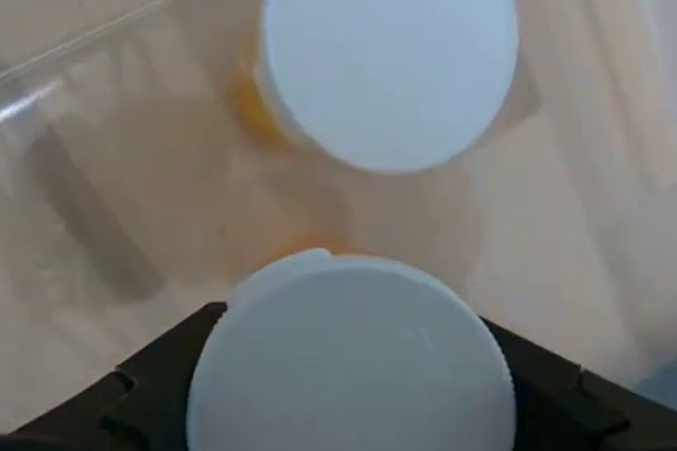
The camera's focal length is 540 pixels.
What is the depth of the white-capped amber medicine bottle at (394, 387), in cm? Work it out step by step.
Actual size ~ 4.2 cm
Endpoints: (190, 387), (514, 387)
Apparent size = 514 - 190 = 324 px
Distance = focal length * actual size / apparent size = 540 * 4.2 / 324 = 7.0 cm
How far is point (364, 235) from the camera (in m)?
0.168
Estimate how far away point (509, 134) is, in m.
0.173
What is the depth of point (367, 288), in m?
0.067
